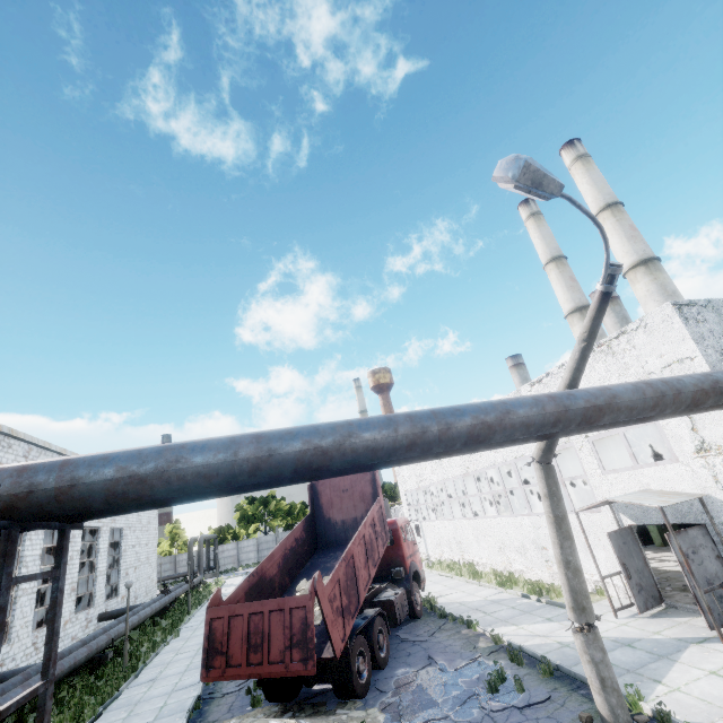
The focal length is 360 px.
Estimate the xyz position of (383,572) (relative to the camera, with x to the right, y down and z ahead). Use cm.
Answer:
(90, 858, 1473)

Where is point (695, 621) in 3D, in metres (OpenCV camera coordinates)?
(8.82, 6.88, 9.55)

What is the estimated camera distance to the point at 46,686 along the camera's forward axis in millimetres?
3715

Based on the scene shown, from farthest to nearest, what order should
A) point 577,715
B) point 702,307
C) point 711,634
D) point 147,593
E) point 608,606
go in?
point 147,593
point 608,606
point 702,307
point 711,634
point 577,715

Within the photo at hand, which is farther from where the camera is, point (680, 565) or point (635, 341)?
point (635, 341)

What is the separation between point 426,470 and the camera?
26.5m

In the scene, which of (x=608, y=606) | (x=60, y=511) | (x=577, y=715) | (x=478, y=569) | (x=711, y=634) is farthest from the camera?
(x=478, y=569)

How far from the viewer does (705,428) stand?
9.47 meters

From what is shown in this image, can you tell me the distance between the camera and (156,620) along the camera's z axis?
23734 millimetres

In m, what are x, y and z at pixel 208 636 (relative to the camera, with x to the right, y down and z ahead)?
(-3.66, 6.57, 8.64)

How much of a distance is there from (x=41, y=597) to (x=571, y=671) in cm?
3813

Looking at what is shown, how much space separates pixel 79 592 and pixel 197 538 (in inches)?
574

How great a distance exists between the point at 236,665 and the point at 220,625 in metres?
0.95

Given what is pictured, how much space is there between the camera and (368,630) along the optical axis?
34.6 ft

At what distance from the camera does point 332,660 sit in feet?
27.0

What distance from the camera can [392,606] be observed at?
1188 centimetres

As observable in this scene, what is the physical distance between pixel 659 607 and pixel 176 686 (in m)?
15.9

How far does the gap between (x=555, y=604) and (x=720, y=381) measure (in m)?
10.7

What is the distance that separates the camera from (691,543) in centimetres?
946

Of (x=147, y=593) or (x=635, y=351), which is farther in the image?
(x=147, y=593)

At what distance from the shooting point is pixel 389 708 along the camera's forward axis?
8289mm

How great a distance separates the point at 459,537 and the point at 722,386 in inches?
777

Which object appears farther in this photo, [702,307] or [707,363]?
[702,307]
